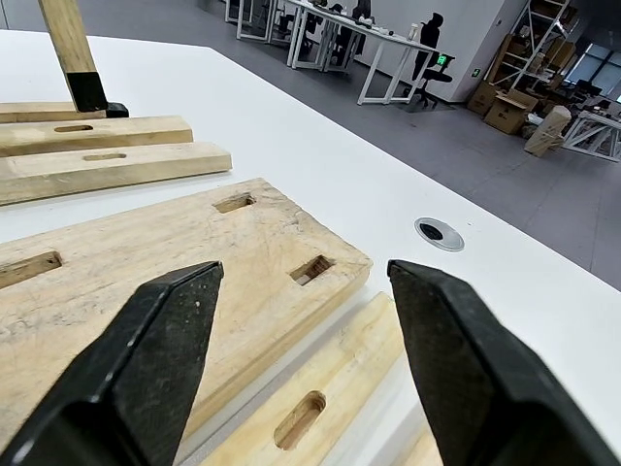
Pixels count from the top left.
**Question:** Identify whichever of the surface at (343,388) and the surface at (76,183) lies farther from the camera.
**Answer:** the surface at (76,183)

**Question:** How far from the surface at (76,183) is the surface at (81,98)? Roughly is fine.
**Answer:** 113 mm

**Question:** For the log: distance between the surface at (172,390) and the surface at (413,294)? Roughly is fine.
**Answer:** 66 mm

**Question:** Can you see whether the surface at (58,15) or the surface at (413,294) is farther from the camera?
**Answer:** the surface at (58,15)

